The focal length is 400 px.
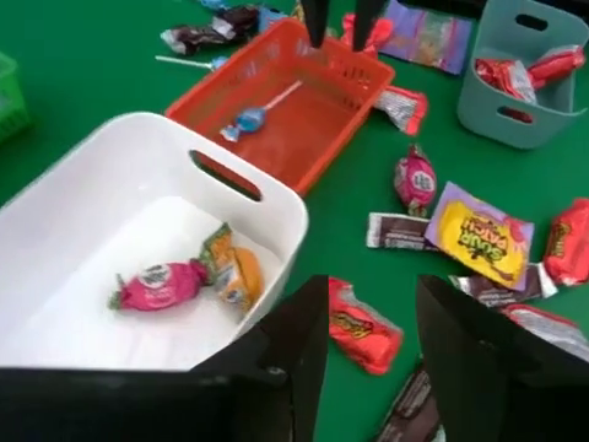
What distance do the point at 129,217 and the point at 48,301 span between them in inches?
2.89

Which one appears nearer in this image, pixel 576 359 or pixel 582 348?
pixel 576 359

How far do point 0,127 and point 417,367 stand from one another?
355 millimetres

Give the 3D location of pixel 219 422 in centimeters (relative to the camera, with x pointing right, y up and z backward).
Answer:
(-0.7, -1.9, -3.7)

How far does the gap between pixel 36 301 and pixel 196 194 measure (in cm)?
12.0

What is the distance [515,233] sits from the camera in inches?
12.08

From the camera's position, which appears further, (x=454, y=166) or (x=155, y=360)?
(x=454, y=166)

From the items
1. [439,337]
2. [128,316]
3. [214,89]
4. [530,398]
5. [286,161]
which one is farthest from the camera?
[286,161]

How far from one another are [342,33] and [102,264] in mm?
331

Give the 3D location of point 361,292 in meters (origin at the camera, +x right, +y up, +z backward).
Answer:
(0.049, -0.052, -0.286)

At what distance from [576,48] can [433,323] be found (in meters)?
0.409

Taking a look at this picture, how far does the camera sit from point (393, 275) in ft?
0.964

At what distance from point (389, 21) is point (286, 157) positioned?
20.5 cm

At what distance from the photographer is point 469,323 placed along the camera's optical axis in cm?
7.1

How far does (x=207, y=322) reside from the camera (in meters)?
0.263

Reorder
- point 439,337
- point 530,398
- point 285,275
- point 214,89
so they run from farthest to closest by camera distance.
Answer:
point 214,89
point 285,275
point 439,337
point 530,398

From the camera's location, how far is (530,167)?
1.166 feet

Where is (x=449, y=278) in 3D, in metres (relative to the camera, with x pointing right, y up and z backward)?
(0.117, -0.043, -0.291)

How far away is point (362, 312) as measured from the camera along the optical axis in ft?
0.850

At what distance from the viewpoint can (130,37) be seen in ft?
1.328

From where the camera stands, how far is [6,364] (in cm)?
24.4

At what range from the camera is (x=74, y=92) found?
0.364m
